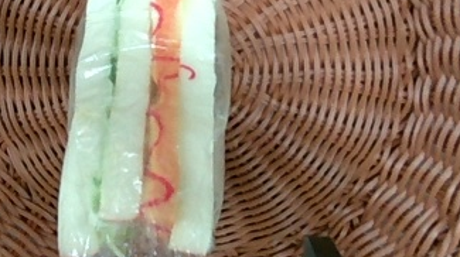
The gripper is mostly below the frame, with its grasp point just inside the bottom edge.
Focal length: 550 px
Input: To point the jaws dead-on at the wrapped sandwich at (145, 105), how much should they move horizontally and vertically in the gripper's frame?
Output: Left: 0.1 centimeters; up: 3.7 centimeters
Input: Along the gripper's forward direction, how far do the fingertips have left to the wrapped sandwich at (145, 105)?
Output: 2.4 centimeters
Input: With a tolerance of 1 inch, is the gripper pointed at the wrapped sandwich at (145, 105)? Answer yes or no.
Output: No
